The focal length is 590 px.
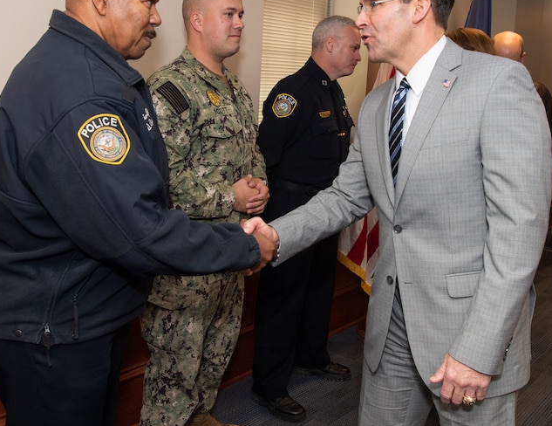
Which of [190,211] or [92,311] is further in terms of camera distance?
[190,211]

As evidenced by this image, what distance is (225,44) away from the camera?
221 cm

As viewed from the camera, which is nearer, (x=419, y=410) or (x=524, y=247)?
(x=524, y=247)

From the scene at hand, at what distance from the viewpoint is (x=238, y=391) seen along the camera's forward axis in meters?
2.90

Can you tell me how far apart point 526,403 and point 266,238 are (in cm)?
195

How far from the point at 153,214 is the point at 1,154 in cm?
33

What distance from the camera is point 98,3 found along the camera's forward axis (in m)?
1.34

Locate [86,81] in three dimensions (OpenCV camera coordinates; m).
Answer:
(-0.39, -0.27, 1.20)

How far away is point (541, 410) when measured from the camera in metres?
2.79

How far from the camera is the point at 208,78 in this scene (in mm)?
2157

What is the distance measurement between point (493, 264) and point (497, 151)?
24cm

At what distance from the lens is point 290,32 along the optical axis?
11.7ft

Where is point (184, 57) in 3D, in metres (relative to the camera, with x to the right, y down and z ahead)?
(-0.34, -0.58, 2.18)

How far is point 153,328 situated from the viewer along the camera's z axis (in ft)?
7.09

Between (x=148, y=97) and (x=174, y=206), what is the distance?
2.23 feet

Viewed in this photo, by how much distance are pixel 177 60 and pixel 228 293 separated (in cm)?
91

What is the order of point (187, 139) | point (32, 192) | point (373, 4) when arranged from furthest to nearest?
point (187, 139), point (373, 4), point (32, 192)

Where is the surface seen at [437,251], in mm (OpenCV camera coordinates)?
(373, 89, 1371)

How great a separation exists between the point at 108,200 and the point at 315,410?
1.90 meters

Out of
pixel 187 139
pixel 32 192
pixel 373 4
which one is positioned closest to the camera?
pixel 32 192

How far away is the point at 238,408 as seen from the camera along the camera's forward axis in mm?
2749

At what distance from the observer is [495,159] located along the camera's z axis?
123 cm

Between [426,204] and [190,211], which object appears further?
[190,211]
